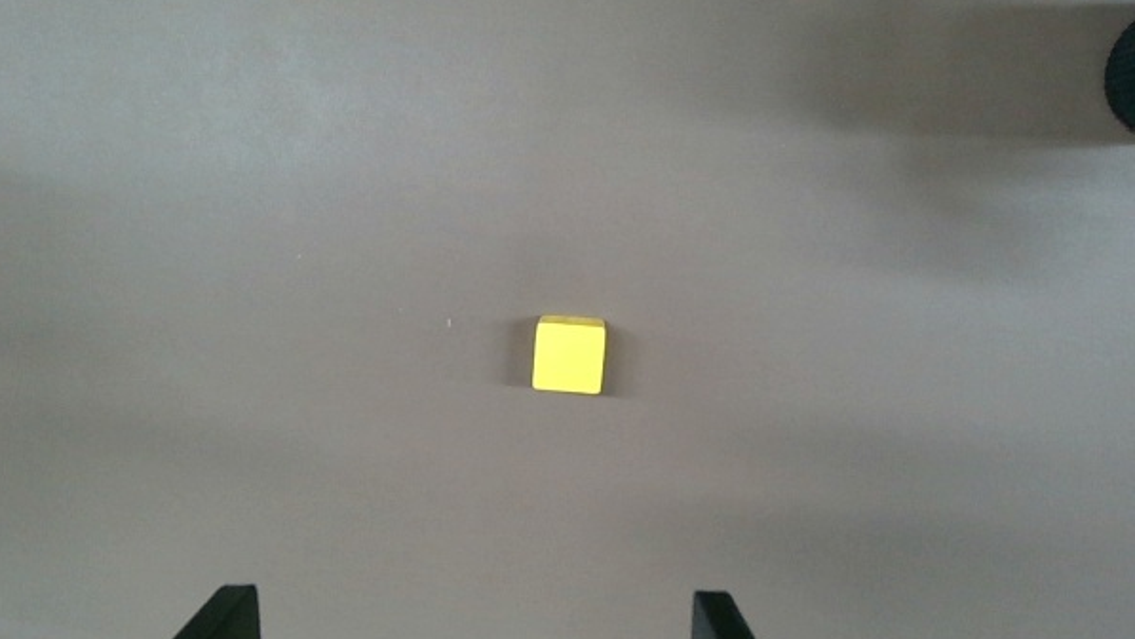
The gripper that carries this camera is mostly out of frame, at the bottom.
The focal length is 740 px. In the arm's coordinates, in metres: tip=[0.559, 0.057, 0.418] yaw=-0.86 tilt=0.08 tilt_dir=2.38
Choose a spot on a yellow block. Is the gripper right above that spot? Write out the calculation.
Yellow block: pixel (571, 343)
Where the gripper would land: (554, 358)
Gap right in the image ≈ 0.013 m
Gap up in the image ≈ 0.012 m
Image right, in the arm's axes = (cos(yaw), sin(yaw)) = (cos(-0.86), sin(-0.86)) = (0.652, -0.758)
Image up, in the arm's axes = (-sin(yaw), cos(yaw)) = (0.758, 0.652)
Move = gap right * image right + gap up * image up = 0.013 * (0.652, -0.758) + 0.012 * (0.758, 0.652) = (0.018, -0.002) m
New position = tip + move = (0.559, 0.057) + (0.018, -0.002) = (0.577, 0.055) m
Length of the move = sqrt(0.018^2 + (-0.002)^2) = 0.018 m
Lined up (within 0.02 m)? 0.018 < 0.02, so yes
